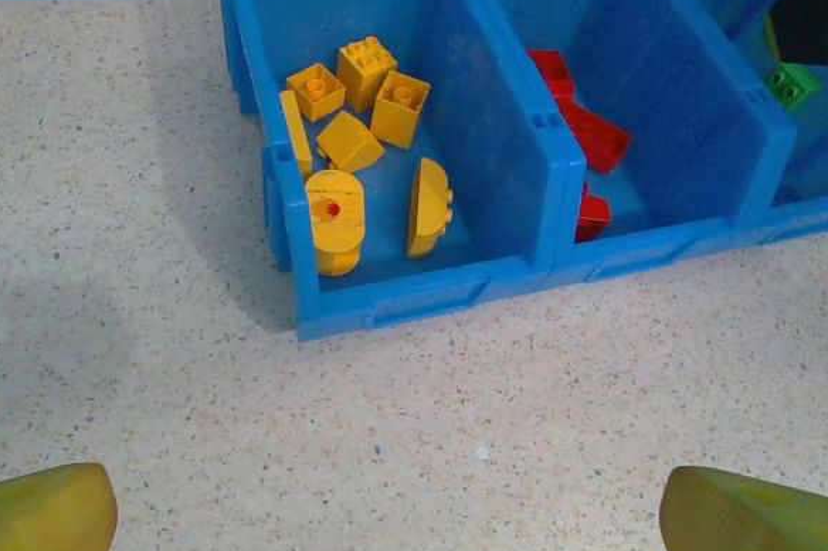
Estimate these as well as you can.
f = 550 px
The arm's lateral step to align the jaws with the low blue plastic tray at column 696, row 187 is 21.6 cm to the right.
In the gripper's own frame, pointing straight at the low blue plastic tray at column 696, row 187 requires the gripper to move down.
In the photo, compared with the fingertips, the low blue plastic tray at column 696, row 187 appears higher.
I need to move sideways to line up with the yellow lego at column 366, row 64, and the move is 1.6 cm to the left.
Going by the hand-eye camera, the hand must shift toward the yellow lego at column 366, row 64 up.
